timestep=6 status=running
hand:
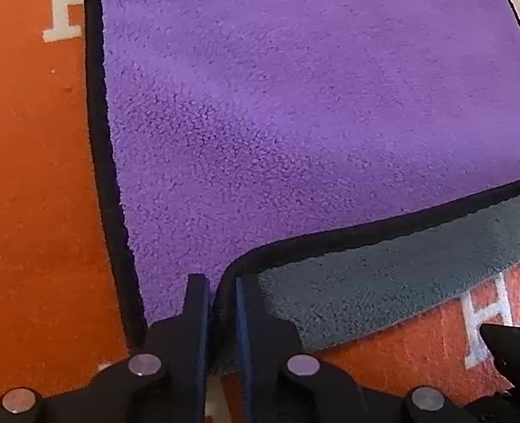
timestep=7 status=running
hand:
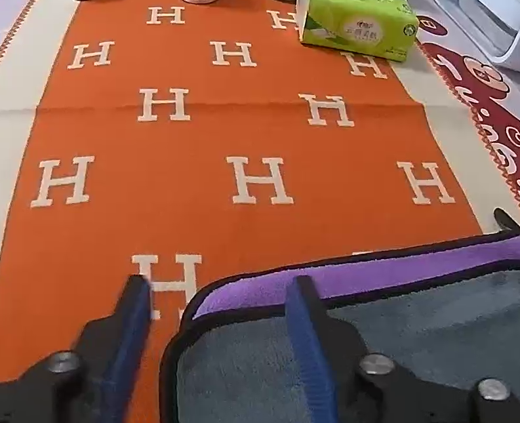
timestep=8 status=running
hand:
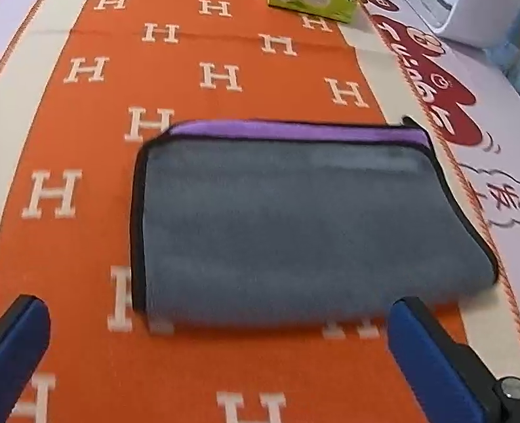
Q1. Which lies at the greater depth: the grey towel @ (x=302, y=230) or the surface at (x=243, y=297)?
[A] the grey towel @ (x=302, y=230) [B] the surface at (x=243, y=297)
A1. [A] the grey towel @ (x=302, y=230)

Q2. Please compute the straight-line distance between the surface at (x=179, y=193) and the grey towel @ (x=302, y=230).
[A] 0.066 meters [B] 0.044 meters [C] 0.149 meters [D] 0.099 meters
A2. [D] 0.099 meters

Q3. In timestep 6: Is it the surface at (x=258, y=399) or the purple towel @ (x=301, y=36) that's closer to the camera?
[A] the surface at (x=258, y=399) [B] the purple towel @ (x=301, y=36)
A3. [A] the surface at (x=258, y=399)

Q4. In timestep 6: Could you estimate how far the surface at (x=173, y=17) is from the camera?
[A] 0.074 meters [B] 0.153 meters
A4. [B] 0.153 meters

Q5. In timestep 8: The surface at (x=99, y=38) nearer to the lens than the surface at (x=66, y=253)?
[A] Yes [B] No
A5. [B] No

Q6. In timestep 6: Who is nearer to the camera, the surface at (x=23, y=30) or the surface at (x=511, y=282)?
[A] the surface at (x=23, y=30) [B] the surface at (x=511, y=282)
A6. [A] the surface at (x=23, y=30)

